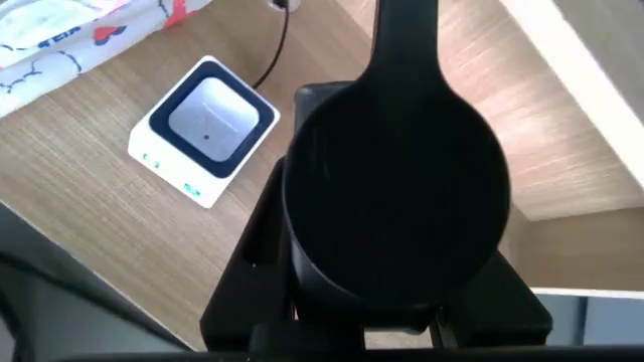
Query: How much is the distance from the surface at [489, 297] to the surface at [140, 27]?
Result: around 393 millimetres
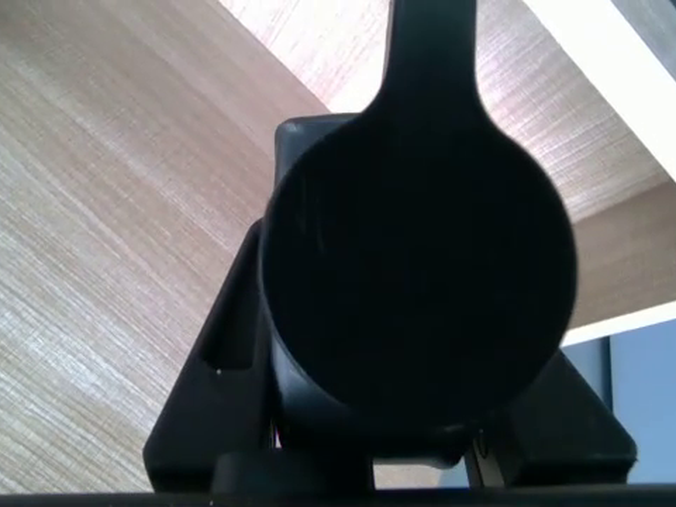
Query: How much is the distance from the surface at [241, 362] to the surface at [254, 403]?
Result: around 10 millimetres
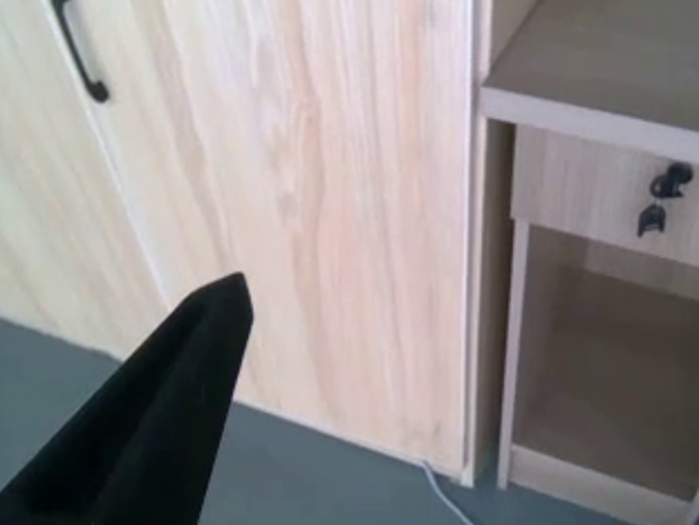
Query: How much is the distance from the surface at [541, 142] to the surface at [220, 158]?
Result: around 316 millimetres
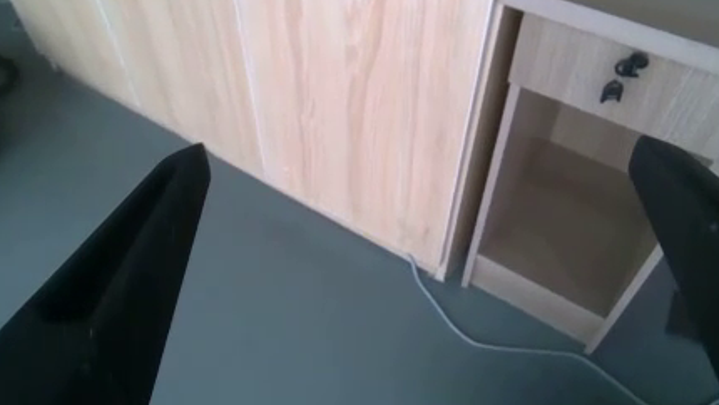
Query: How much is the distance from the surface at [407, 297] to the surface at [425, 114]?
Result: around 419 millimetres
